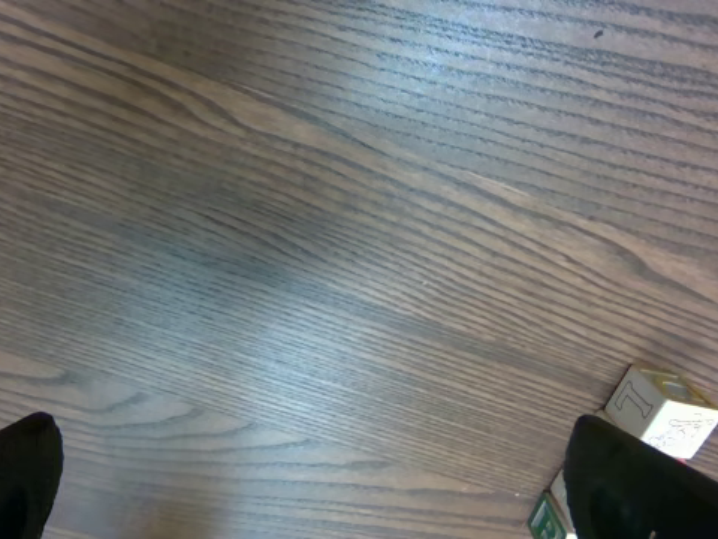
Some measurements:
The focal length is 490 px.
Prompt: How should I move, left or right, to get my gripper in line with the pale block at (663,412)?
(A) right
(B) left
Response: (A) right

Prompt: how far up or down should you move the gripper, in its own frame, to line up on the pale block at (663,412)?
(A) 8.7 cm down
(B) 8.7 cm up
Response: (A) 8.7 cm down

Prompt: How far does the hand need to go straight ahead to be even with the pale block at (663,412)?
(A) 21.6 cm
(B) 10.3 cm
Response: (B) 10.3 cm

